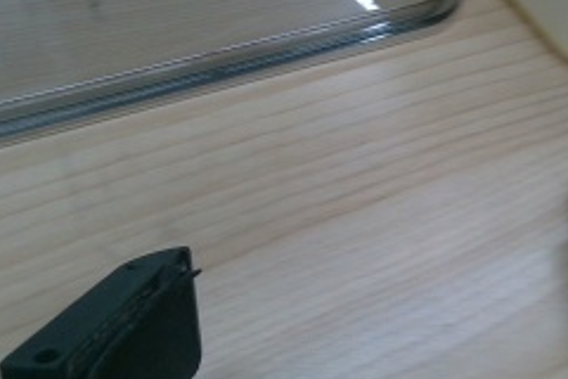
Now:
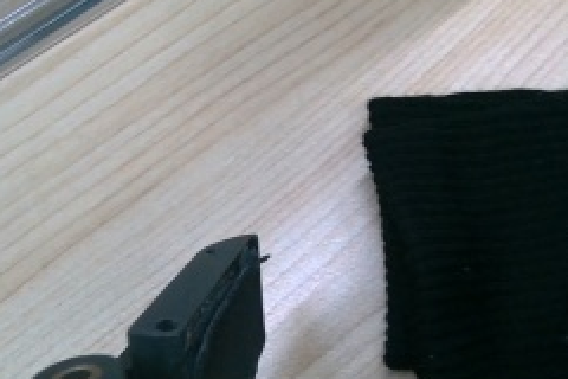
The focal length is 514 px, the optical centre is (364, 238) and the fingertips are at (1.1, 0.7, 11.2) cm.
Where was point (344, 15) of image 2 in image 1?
[556, 108]
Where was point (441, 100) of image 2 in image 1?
out of view
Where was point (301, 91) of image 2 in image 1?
[519, 155]
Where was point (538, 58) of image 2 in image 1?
out of view
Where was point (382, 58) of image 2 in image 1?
out of view
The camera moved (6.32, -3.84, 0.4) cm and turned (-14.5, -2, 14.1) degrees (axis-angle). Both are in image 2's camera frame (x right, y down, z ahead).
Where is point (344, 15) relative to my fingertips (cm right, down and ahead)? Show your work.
Match in image 1: (556, 108)
Lens distortion: small
With the camera's turn undone = (556, 108) rotated by (14.5, 2, -14.1) degrees = (541, -99)
Shift in x = 541 − 344 = 197 px
Pixels from centre = 541 − 364 = 177 px
Depth = (focal length × move right − pixels from centre × move ahead) ÷ shift = (514 × 6.32 − 177 × 0.4) ÷ 197 = (3248.48 − 70.8) ÷ 197 = 3177.68 ÷ 197 = 16.1 cm
Right of the camera = (x − centre x) × depth ÷ focal length = (344 − 364) × 16.1 ÷ 514 = -0.6 cm
Down from the camera = (y − centre y) × depth ÷ focal length = (15 − 238) × 16.1 ÷ 514 = -7.0 cm
From the fingertips = (right, down, depth) − fingertips = (-0.6, -7.0, 16.1) − (1.1, 0.7, 11.2) = (-1.7, -7.7, 4.9) cm
If I closed now, would that point be between the fingertips? no
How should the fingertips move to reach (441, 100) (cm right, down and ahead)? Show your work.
Match in image 1: out of view, so can't triangulate
Depth by eye ≈ 15.0 cm
Right of the camera = (x − centre x) × depth ÷ focal length = (441 − 364) × 15.0 ÷ 514 = 2.2 cm
Down from the camera = (y − centre y) × depth ÷ focal length = (100 − 238) × 15.0 ÷ 514 = -4.0 cm
From the fingertips = (right, down, depth) − fingertips = (2.2, -4.0, 15.0) − (1.1, 0.7, 11.2) = (1.1, -4.7, 3.8) cm
If I closed now, would that point be between the fingertips? no
